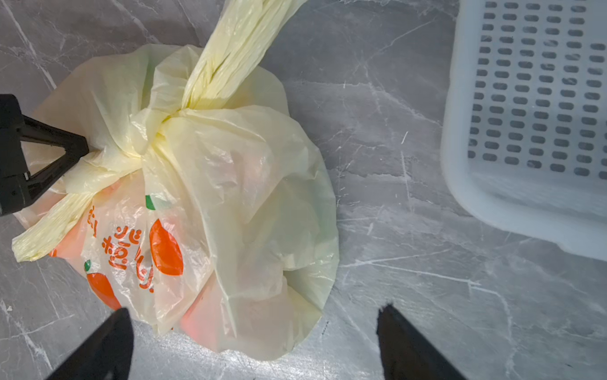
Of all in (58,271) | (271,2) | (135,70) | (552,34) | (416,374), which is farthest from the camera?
(58,271)

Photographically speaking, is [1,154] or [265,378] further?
[265,378]

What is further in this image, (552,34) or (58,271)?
(58,271)

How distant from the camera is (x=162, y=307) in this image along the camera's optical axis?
0.701ft

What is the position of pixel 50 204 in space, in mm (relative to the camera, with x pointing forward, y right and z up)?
(230, -218, -12)

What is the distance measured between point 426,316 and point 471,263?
0.185 ft

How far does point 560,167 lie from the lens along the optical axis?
27.6cm

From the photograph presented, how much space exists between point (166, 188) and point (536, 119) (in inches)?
11.71

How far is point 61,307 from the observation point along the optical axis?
31.7 centimetres

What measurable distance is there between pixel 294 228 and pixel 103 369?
0.147 m

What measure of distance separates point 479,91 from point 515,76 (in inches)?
1.11

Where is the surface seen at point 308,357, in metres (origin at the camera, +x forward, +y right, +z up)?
(0.300, 0.001, -0.142)

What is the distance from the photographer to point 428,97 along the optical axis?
286 millimetres

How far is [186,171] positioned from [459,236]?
0.235 metres

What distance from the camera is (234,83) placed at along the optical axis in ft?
0.614

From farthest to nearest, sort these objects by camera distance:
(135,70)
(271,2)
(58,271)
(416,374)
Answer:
(58,271) > (135,70) > (271,2) > (416,374)

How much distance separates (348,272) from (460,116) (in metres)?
0.164

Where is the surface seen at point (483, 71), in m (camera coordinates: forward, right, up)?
(0.277, 0.152, 0.098)

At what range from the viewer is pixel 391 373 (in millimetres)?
97

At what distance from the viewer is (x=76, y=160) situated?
0.206m

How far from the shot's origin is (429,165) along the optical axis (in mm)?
288

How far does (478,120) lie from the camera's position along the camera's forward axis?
0.914 ft
